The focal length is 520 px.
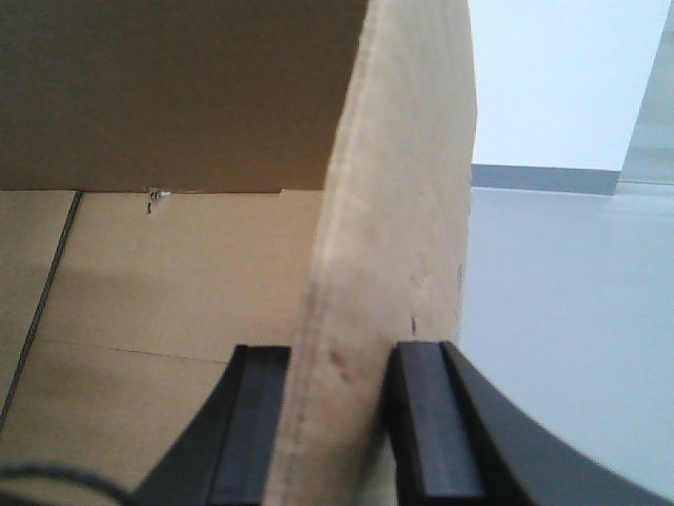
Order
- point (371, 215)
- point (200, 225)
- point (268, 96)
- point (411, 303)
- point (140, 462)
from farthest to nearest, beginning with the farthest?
point (200, 225) > point (140, 462) > point (268, 96) > point (411, 303) > point (371, 215)

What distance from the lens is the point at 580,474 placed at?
6.6cm

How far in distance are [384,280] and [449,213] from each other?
94 millimetres

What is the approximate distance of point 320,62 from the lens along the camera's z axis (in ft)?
0.731

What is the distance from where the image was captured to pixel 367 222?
0.300ft

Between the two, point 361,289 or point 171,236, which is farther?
point 171,236

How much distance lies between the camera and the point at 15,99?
29.5cm

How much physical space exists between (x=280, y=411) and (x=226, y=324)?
0.925ft

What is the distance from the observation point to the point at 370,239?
0.093 meters

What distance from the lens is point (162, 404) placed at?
13.41 inches

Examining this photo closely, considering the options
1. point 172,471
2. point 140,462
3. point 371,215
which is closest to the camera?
point 172,471

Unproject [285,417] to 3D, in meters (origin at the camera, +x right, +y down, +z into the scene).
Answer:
(-0.007, 0.026, 0.075)

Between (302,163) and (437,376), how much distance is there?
0.255 meters

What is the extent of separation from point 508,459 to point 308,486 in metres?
0.028

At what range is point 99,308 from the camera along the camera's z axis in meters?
0.385

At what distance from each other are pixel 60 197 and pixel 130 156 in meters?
0.117

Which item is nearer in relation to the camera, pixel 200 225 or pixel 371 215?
pixel 371 215

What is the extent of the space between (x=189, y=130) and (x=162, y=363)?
0.157 metres

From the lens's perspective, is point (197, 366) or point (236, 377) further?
point (197, 366)

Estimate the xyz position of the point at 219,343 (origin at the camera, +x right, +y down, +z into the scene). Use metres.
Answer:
(-0.078, 0.072, 0.348)

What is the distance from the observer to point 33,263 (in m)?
0.413

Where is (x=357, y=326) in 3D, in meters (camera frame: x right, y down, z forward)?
(0.003, 0.015, 0.086)

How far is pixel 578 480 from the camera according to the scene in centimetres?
6.4
